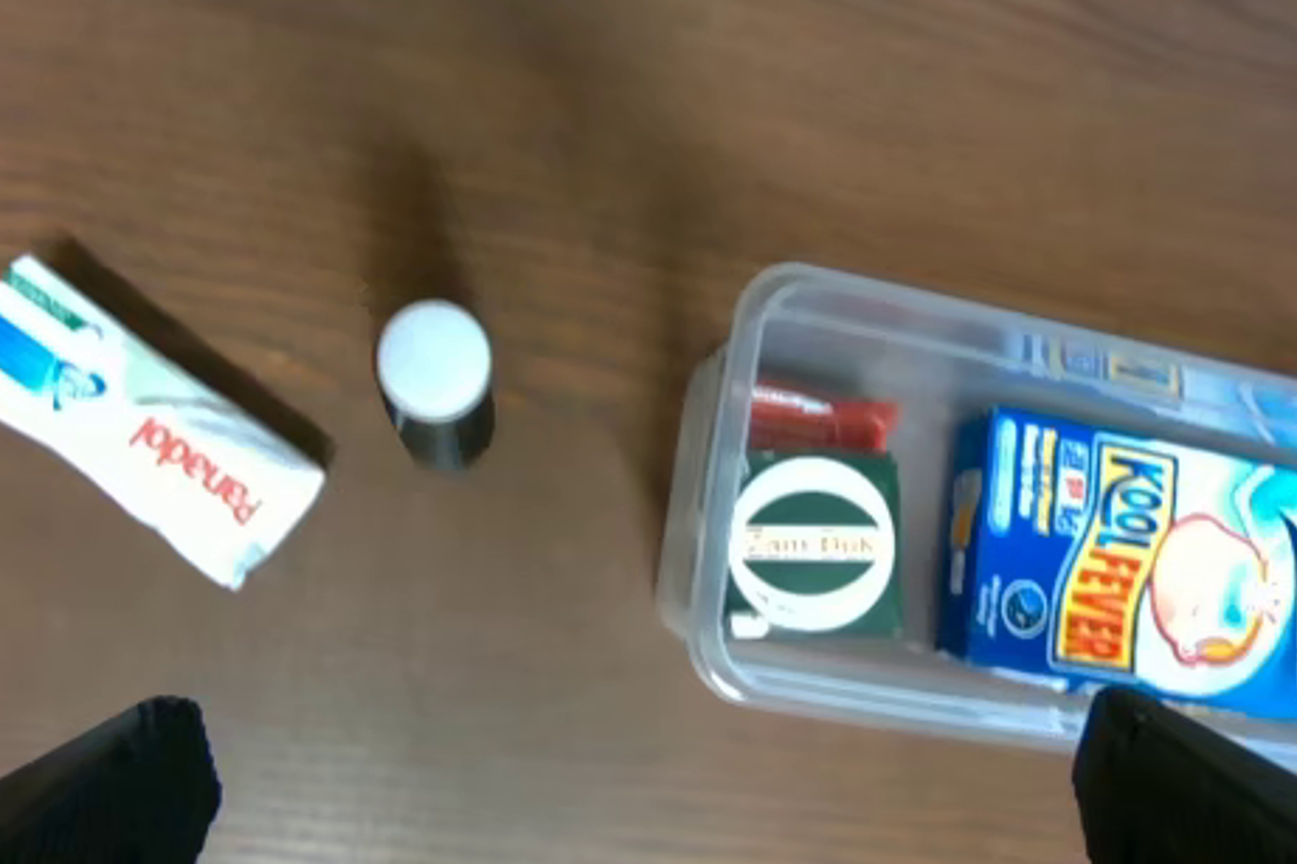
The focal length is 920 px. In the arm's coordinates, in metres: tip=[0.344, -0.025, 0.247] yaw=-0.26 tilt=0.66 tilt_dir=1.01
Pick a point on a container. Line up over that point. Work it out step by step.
Container: pixel (837, 333)
Going straight down, the gripper lands at: (463, 615)
Error right in the image ≈ 0.120 m
Error up in the image ≈ 0.099 m
Image right, in the arm's axes = (cos(yaw), sin(yaw)) = (cos(-0.26), sin(-0.26)) = (0.966, -0.257)
Image up, in the arm's axes = (-sin(yaw), cos(yaw)) = (0.257, 0.966)
Move = error right · image right + error up · image up = 0.120 · (0.966, -0.257) + 0.099 · (0.257, 0.966) = (0.141, 0.065) m
Target = tip + move = (0.344, -0.025) + (0.141, 0.065) = (0.485, 0.040) m
Length of the move = √(0.141² + 0.065²) = 0.155 m
Lined up before the move (within 0.02 m)? 0.155 ≥ 0.02, so no
